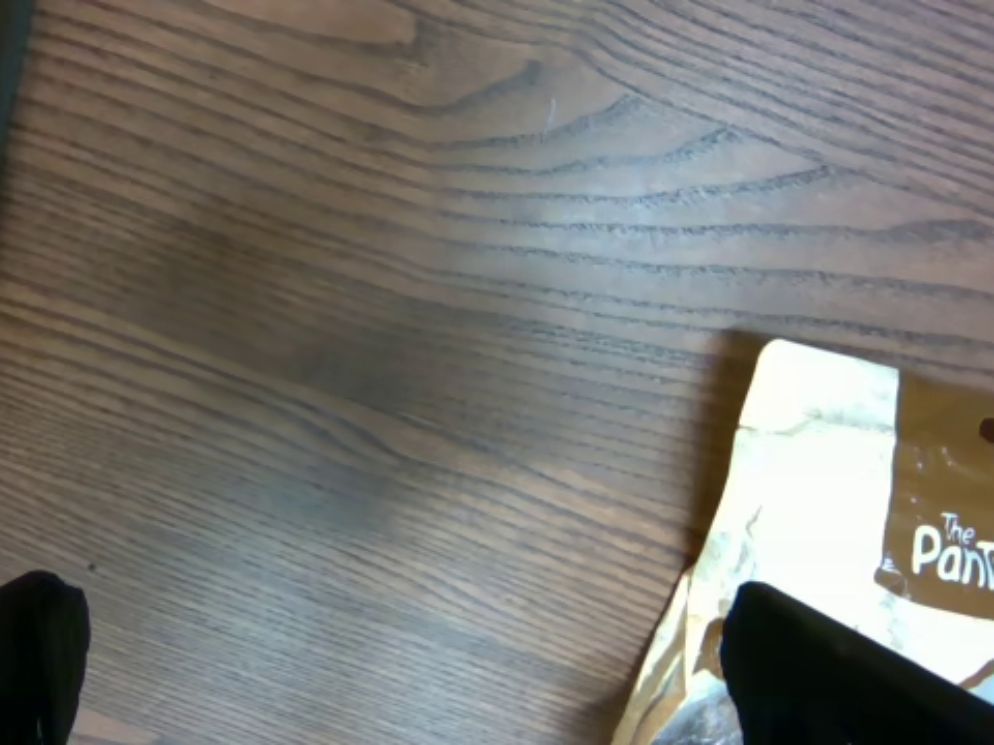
Along the gripper's pointing direction, the snack bag at (885, 516) lies ahead of the fingertips by 10.3 cm.
Compared with the fingertips, the snack bag at (885, 516) sits off to the side by 15.8 cm right.
